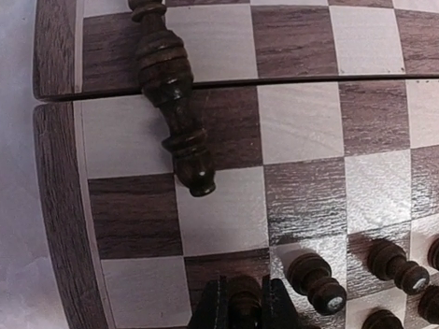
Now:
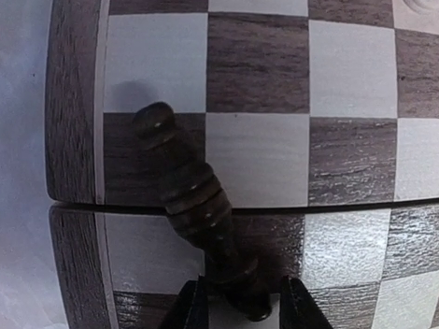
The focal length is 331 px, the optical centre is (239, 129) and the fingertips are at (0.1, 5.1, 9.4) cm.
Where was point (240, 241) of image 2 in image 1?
[199, 112]
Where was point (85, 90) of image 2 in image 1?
[69, 3]
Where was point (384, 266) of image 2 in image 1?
[344, 141]
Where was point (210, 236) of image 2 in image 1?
[169, 88]
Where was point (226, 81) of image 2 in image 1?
out of view
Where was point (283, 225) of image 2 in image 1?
[238, 97]
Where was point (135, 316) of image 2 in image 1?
[108, 205]
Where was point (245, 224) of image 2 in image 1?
[203, 97]
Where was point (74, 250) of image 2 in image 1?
[53, 142]
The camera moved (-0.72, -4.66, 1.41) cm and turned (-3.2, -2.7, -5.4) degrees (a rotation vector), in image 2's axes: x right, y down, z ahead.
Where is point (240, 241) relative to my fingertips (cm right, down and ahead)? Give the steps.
In image 1: (199, 112)
Lens distortion: small
Corrected for the turn = (199, 112) rotated by (3.2, 2.7, 5.4) degrees = (217, 91)
Disparity in y = 91 - 241 = -150 px
Pixels from centre = 91 - 129 = -38 px
Depth = (focal length * move down - pixels from centre * move ahead) / disparity = (331 * (-4.66) - (-38) * 1.41) / (-150) = (-1542.46 - (-53.58)) / (-150) = -1488.88 / (-150) = 9.9 cm
Right of the camera = (x - centre x) * depth / focal length = (240 - 239) * 9.9 / 331 = 0.0 cm
Down from the camera = (y - centre y) * depth / focal length = (241 - 129) * 9.9 / 331 = 3.3 cm
Offset = (right, down, depth) - fingertips = (0.0, 3.3, 9.9) - (0.1, 5.1, 9.4) = (-0.1, -1.8, 0.5) cm
Between the fingers? maybe
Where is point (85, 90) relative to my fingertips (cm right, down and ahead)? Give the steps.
In image 1: (69, 3)
Lens distortion: too large to triangulate
Depth ~ 9.2 cm
Right of the camera ~ -4.6 cm
Down from the camera ~ -1.2 cm
Offset = (right, down, depth) - fingertips = (-4.6, -1.2, 9.2) - (0.1, 5.1, 9.4) = (-4.7, -6.3, -0.2) cm
Between the fingers? no
